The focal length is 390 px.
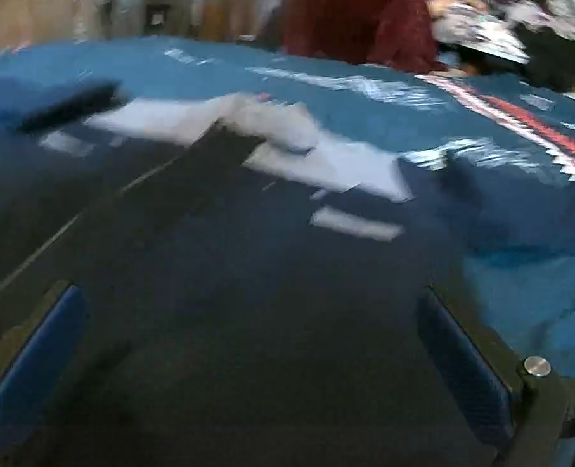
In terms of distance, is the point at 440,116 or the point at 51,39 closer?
the point at 440,116

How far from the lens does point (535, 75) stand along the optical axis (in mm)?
1269

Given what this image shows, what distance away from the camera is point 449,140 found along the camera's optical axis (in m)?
0.73

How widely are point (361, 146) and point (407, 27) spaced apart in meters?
1.17

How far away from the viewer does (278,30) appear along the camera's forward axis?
1.72 metres

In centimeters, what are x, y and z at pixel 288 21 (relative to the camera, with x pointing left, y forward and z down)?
(-1.9, 166.9, -99.9)

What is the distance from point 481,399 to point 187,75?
1036 mm

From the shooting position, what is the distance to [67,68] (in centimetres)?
90.0

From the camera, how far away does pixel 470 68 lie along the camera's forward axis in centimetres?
154.7

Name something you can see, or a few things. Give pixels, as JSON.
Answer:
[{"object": "teal bedspread", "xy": [573, 264]}]

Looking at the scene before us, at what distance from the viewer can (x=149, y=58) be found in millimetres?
1091

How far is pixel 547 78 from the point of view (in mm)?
1247

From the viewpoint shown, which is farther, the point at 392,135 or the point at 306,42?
the point at 306,42

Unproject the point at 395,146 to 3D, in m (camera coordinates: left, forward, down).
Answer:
(-0.189, 0.648, -0.145)

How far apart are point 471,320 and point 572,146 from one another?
0.90 meters

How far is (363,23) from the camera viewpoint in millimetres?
1504

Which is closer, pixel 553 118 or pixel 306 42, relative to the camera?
pixel 553 118

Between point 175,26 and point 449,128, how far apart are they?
2462 millimetres
